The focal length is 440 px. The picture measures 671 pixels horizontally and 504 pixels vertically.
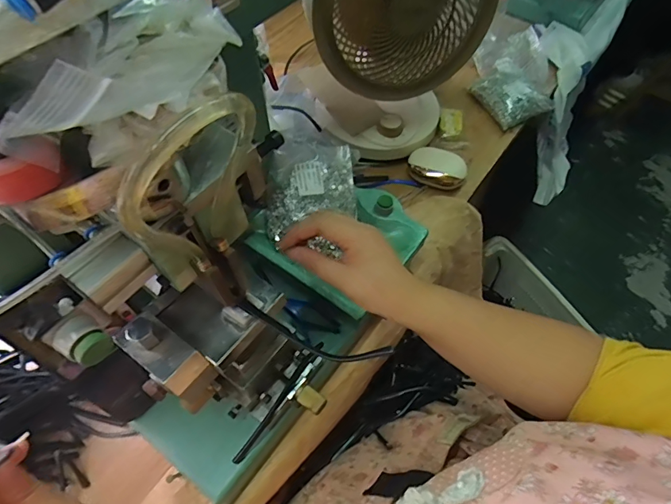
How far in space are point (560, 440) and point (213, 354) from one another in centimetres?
25.9

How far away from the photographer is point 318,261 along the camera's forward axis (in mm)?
364

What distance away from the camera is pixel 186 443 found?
1.393ft

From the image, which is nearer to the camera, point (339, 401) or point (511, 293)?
point (339, 401)

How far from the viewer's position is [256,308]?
13.39 inches

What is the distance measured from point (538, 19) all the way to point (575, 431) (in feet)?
3.01

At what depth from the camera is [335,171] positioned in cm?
55.2

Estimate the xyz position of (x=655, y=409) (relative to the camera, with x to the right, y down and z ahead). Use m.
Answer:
(0.225, 0.111, 0.291)

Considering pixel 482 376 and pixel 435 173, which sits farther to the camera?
pixel 435 173

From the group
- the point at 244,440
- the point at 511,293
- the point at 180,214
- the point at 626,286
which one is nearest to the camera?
the point at 180,214

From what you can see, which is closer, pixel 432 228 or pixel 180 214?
pixel 180 214

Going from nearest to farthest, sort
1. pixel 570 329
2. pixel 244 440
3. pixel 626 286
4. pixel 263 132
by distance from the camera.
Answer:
pixel 570 329
pixel 244 440
pixel 263 132
pixel 626 286

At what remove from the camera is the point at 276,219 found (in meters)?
0.52

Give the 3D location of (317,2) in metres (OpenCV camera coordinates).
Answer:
(-0.018, -0.268, 0.471)

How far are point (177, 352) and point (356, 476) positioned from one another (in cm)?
27.7

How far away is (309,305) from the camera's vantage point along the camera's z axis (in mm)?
499

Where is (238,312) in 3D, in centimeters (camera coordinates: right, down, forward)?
(-7.3, 4.6, 33.8)

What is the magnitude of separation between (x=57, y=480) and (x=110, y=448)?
49mm

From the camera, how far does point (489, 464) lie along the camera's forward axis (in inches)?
12.37

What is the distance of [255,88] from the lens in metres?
0.43

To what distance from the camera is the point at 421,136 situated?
0.64 meters

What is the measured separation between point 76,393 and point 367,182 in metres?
0.45

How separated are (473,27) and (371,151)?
0.697 ft
